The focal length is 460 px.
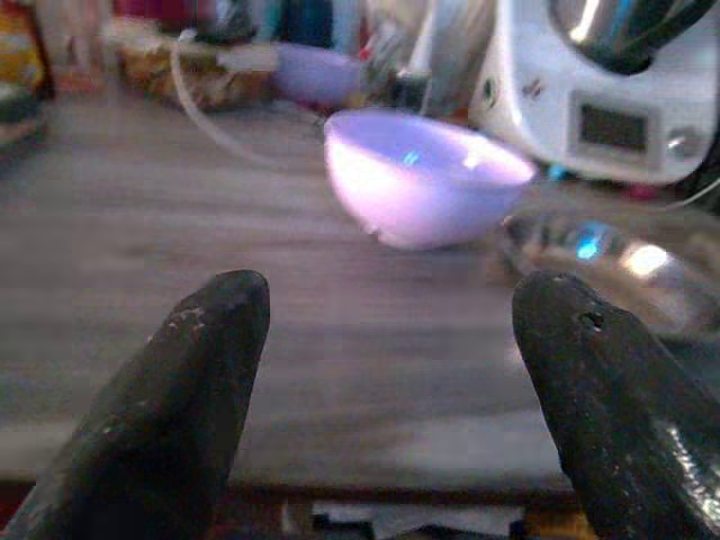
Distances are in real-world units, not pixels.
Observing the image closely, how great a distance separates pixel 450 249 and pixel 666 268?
147 mm

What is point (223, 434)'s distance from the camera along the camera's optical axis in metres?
0.072

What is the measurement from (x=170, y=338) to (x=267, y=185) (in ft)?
0.988

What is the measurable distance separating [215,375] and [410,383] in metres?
0.153

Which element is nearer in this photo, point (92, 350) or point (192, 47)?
point (92, 350)

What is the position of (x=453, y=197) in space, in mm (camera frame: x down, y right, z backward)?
(-45, 55, -275)

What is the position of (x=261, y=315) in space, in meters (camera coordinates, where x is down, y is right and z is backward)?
(0.009, -0.021, -0.098)

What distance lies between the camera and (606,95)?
564mm

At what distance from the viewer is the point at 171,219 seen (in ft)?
0.944

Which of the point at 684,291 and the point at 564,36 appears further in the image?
the point at 564,36

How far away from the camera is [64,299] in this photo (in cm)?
21.3

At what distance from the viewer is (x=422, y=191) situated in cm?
27.3

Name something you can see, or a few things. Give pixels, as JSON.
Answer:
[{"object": "lilac bowl", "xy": [422, 176]}]

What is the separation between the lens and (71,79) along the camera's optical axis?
455 millimetres

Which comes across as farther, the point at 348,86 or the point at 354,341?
the point at 348,86

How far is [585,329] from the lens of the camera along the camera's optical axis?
74 mm

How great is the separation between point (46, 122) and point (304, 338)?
0.326m

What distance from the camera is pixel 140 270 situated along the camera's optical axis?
9.48 inches
